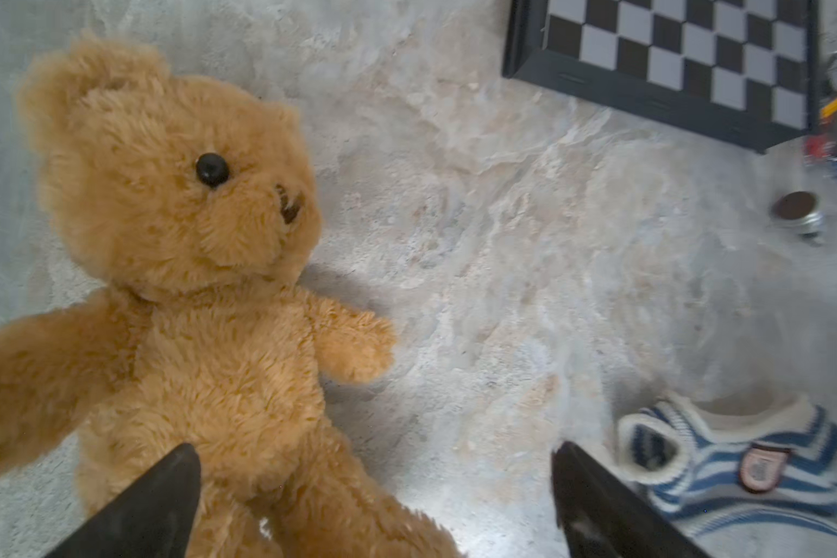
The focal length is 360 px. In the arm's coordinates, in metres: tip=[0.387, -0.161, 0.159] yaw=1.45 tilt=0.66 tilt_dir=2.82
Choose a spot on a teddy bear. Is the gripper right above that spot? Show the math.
Teddy bear: pixel (194, 352)
Going straight down, the gripper lands at: (337, 383)
Error right in the image ≈ -0.064 m
Error up in the image ≈ 0.022 m
Image right, in the arm's axes = (cos(yaw), sin(yaw)) = (cos(1.45), sin(1.45)) = (0.121, 0.993)
Image up, in the arm's axes = (-sin(yaw), cos(yaw)) = (-0.993, 0.121)
Move = error right · image right + error up · image up = -0.064 · (0.121, 0.993) + 0.022 · (-0.993, 0.121) = (-0.030, -0.061) m
Target = tip + move = (0.387, -0.161) + (-0.030, -0.061) = (0.357, -0.222) m
Distance to move = √((-0.030)² + (-0.061)²) = 0.068 m
Lined up (within 0.02 m)? 0.068 ≥ 0.02, so no
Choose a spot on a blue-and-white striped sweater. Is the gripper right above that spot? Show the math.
Blue-and-white striped sweater: pixel (683, 447)
Going straight down, the gripper lands at: (337, 383)
Error right in the image ≈ 0.228 m
Error up in the image ≈ -0.044 m
Image right, in the arm's axes = (cos(yaw), sin(yaw)) = (cos(1.45), sin(1.45)) = (0.121, 0.993)
Image up, in the arm's axes = (-sin(yaw), cos(yaw)) = (-0.993, 0.121)
Move = error right · image right + error up · image up = 0.228 · (0.121, 0.993) + (-0.044) · (-0.993, 0.121) = (0.071, 0.221) m
Target = tip + move = (0.387, -0.161) + (0.071, 0.221) = (0.458, 0.060) m
Distance to move = √(0.071² + 0.221²) = 0.232 m
Lined up (within 0.02 m)? 0.232 ≥ 0.02, so no
